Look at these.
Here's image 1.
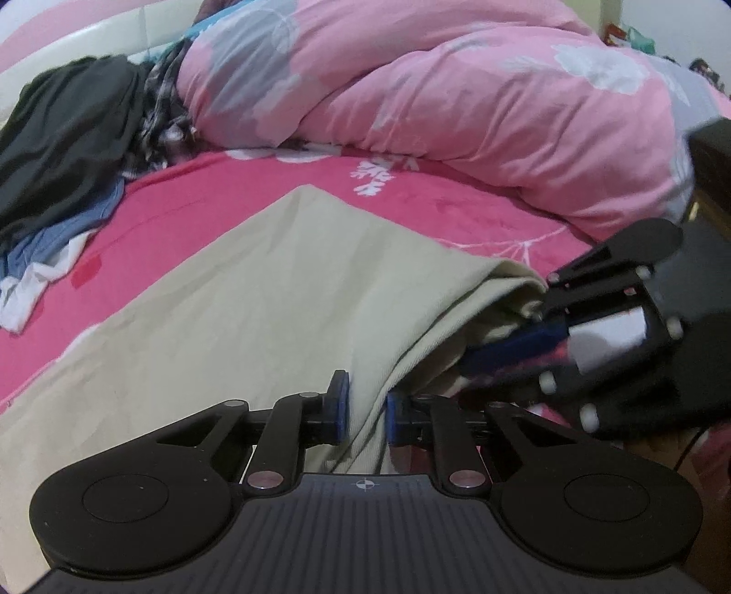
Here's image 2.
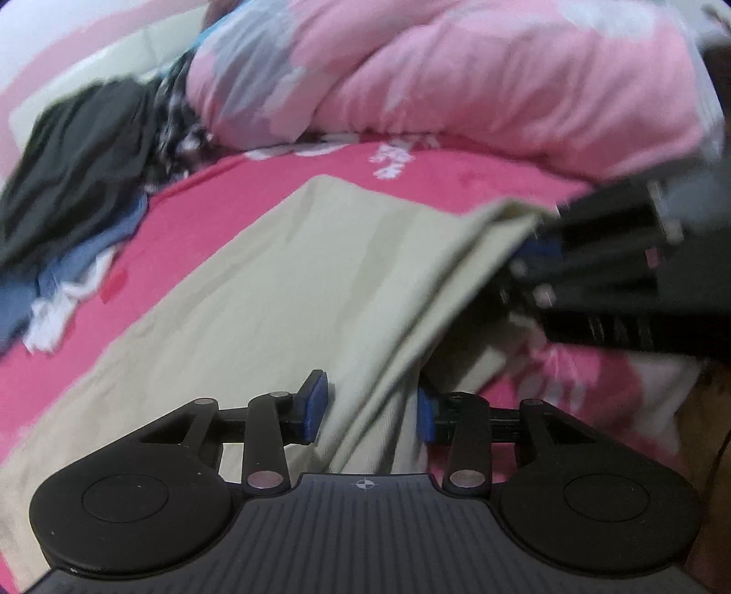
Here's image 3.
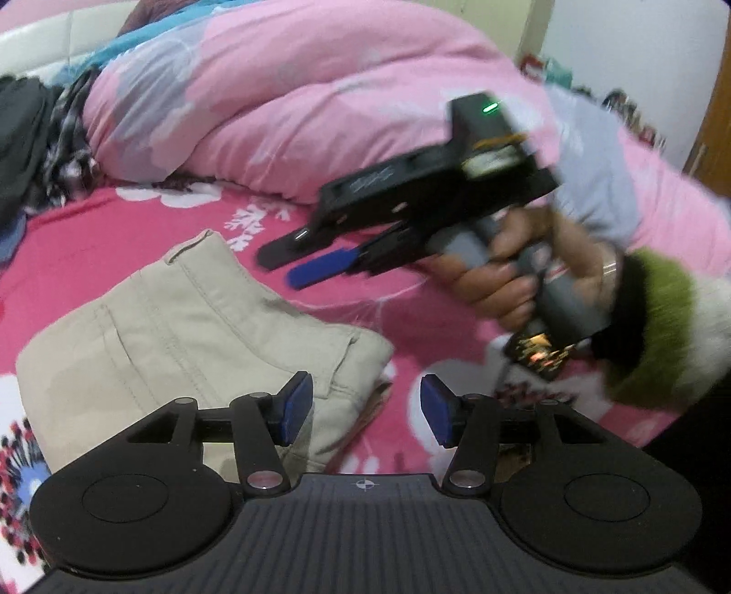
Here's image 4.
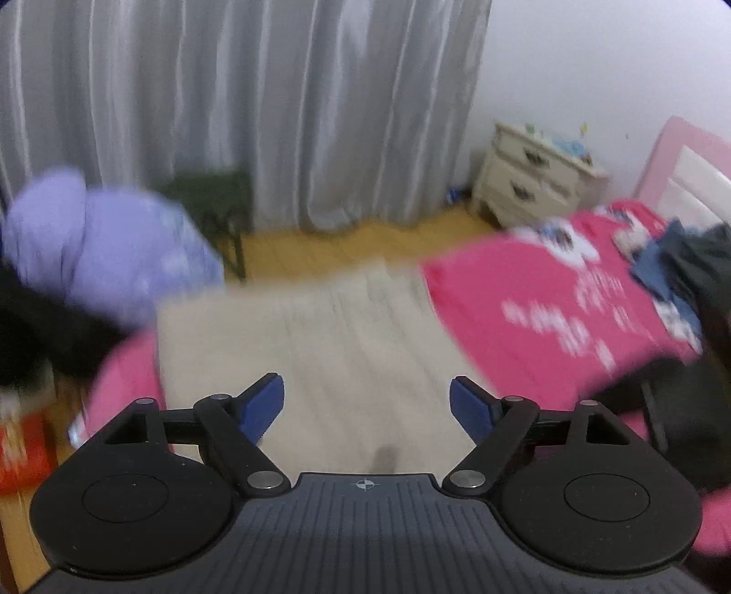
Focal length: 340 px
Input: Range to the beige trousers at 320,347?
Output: Around 205 millimeters.
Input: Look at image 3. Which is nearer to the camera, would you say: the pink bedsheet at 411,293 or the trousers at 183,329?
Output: The trousers.
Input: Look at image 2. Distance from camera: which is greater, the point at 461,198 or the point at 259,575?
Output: The point at 461,198.
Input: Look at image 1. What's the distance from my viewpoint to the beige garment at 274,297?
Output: Around 221 millimeters.
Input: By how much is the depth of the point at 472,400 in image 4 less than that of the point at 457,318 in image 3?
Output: 236 millimeters.
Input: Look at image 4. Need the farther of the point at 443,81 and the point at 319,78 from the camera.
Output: The point at 443,81.
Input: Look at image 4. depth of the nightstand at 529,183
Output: Around 1388 millimeters.
